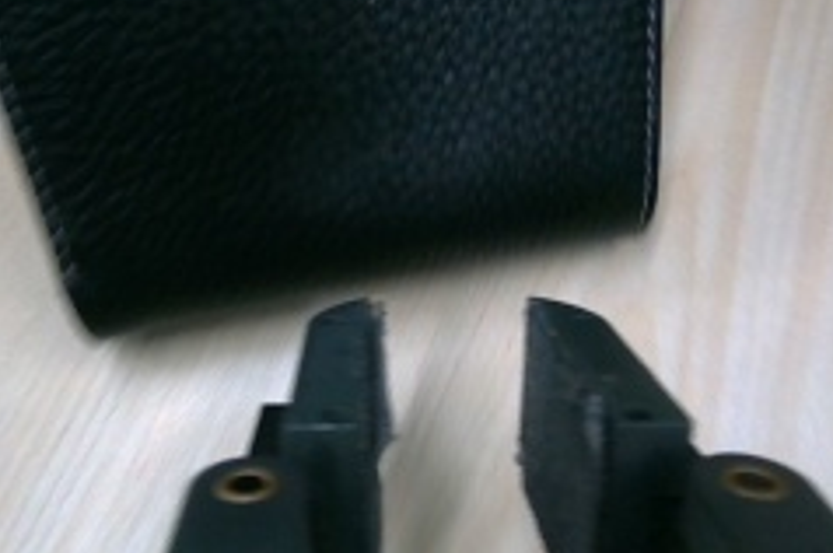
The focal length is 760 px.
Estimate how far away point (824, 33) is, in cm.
15.9
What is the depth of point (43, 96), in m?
0.122
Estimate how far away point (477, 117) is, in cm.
13.4
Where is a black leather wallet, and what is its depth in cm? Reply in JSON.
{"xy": [327, 75], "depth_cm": 12.8}
